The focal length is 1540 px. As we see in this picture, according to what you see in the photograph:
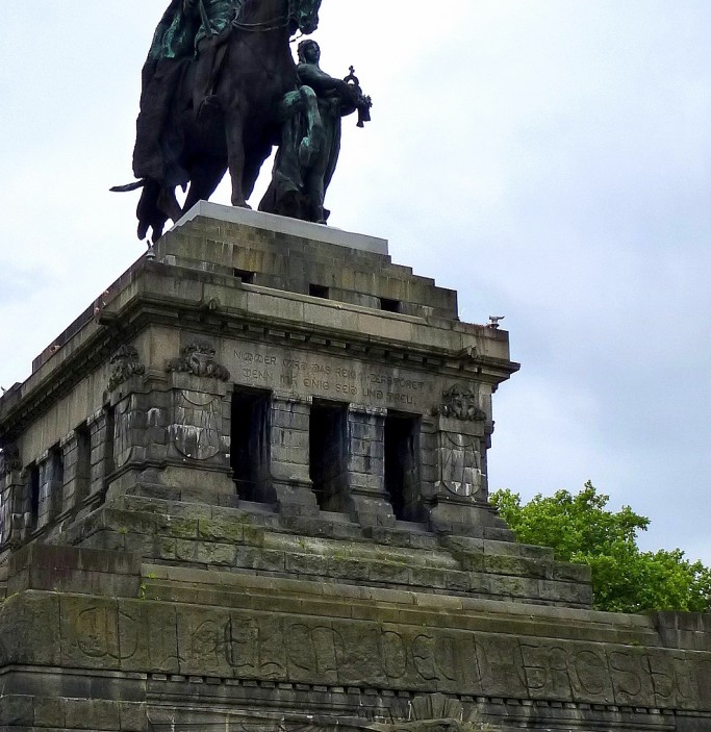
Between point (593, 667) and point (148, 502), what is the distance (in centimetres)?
799

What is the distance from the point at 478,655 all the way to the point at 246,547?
4.56m

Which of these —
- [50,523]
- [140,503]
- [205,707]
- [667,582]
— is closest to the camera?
[205,707]

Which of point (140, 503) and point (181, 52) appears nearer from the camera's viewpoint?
point (140, 503)

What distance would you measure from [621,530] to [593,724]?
26756 mm

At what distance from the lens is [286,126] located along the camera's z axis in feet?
109

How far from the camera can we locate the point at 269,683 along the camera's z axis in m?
22.6

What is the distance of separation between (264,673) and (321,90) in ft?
52.0

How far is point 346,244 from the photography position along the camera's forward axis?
3237 centimetres

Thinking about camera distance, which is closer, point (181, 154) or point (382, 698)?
point (382, 698)

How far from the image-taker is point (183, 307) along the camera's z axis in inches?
1130

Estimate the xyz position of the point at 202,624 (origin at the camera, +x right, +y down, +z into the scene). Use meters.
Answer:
(-2.23, 3.77, 22.51)

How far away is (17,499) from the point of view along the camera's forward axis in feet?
111

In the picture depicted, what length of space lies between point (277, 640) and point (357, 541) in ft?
18.4

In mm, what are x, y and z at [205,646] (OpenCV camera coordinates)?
(-2171, 4055, 22354)

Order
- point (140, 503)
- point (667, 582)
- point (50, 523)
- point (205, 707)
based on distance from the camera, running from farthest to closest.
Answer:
point (667, 582) > point (50, 523) > point (140, 503) > point (205, 707)

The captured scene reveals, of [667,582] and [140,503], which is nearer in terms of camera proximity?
[140,503]

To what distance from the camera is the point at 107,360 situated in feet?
98.8

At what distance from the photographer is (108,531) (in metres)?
25.4

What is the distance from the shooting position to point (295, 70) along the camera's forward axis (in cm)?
3384

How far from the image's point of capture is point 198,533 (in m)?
26.3

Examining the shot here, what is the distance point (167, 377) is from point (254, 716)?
8019 millimetres

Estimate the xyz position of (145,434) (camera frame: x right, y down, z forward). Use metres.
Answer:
(-3.81, 1.24, 27.95)
